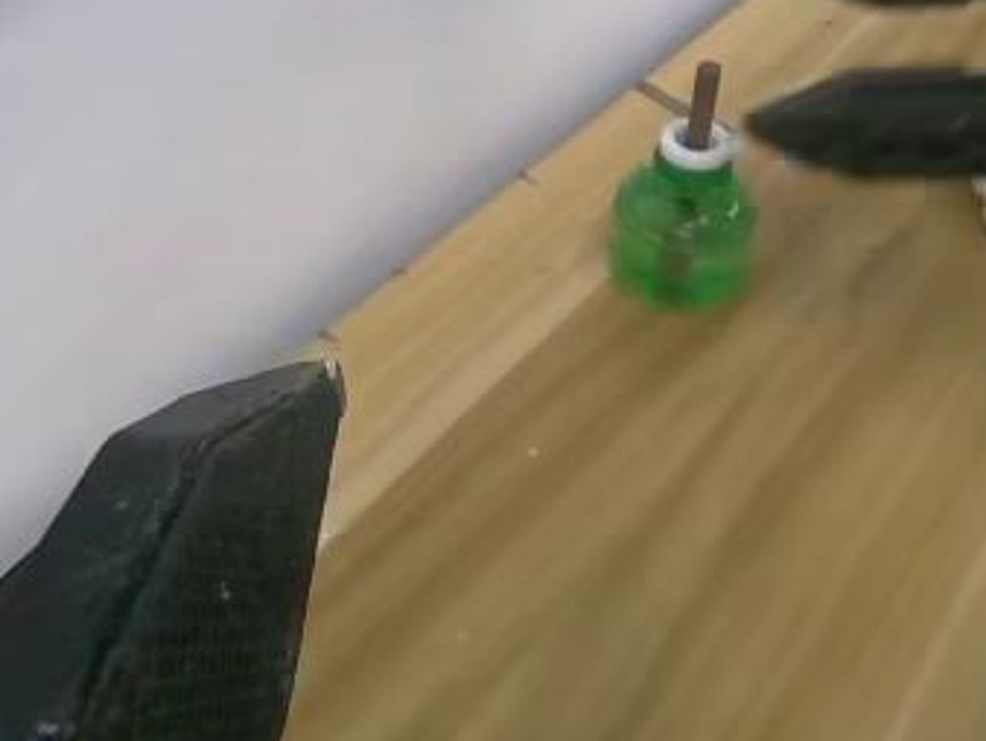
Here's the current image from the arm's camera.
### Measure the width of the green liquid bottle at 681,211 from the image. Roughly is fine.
It's about 4 centimeters across.

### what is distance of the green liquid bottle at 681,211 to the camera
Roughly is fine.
Estimated at 35 centimeters.

